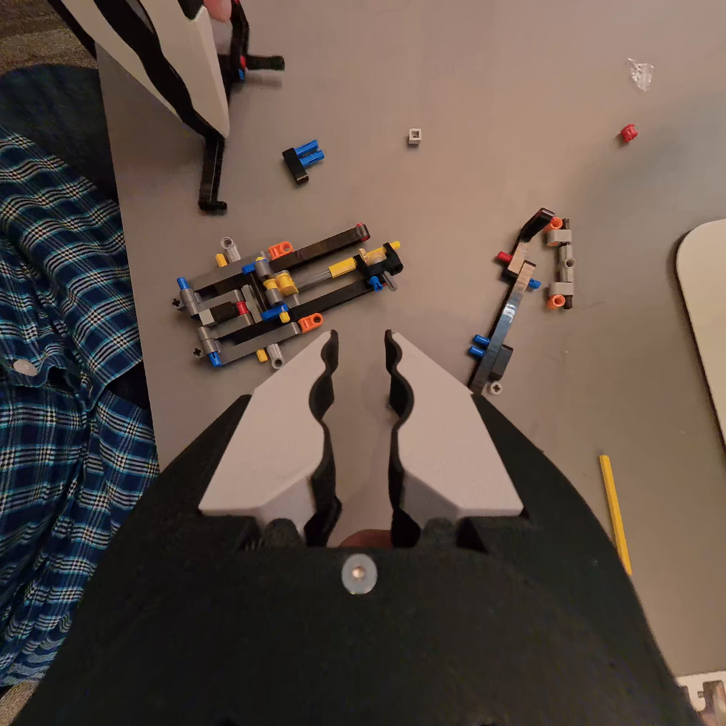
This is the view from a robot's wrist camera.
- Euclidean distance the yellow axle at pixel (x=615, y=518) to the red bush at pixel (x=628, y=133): 0.249 metres
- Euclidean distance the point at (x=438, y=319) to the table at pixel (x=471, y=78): 0.170 metres
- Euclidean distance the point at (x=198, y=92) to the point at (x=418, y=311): 0.172 metres
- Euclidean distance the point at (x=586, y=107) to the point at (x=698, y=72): 0.085 metres
